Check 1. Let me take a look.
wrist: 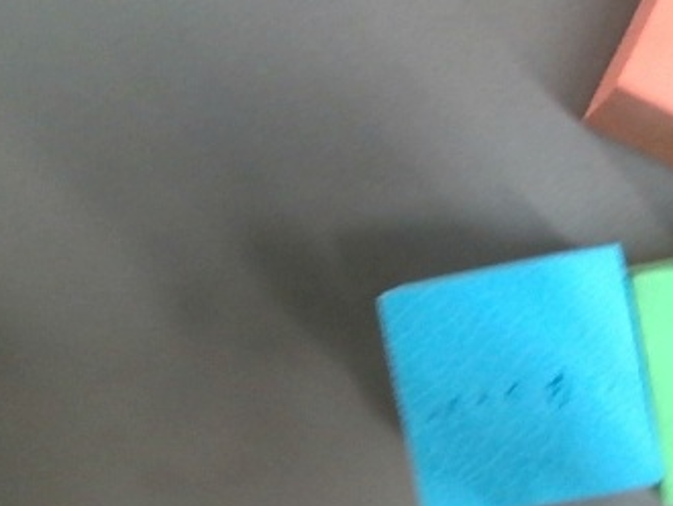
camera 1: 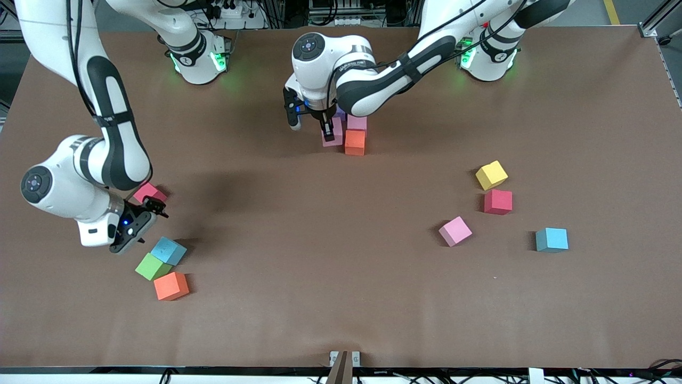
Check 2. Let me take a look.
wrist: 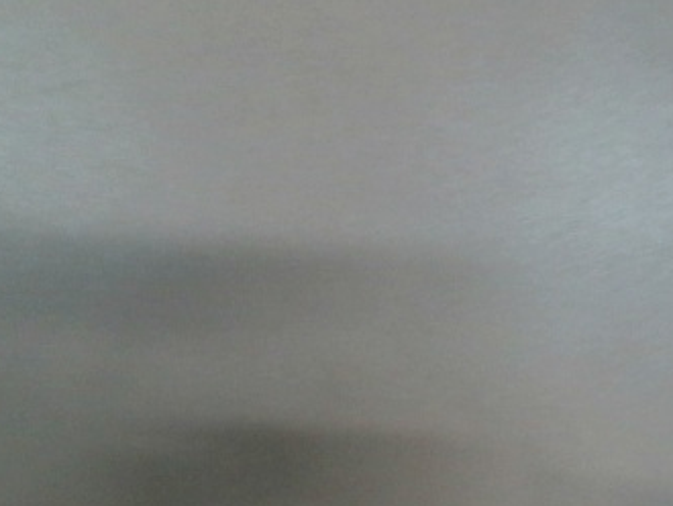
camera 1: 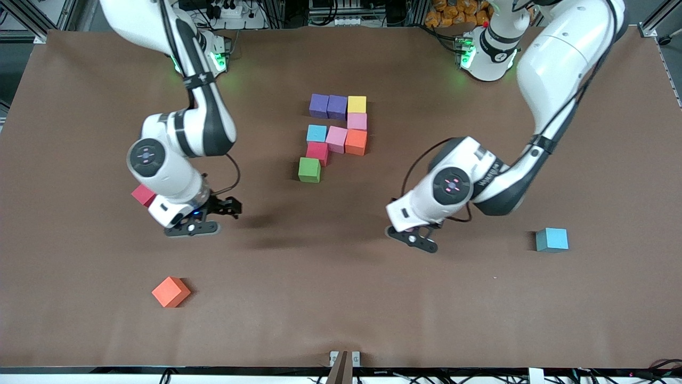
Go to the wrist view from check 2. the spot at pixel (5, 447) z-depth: 31.4 cm
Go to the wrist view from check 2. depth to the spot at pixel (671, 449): 27.7 cm
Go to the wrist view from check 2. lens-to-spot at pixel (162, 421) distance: 30.5 cm
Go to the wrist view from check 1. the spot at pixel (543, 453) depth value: 17.8 cm
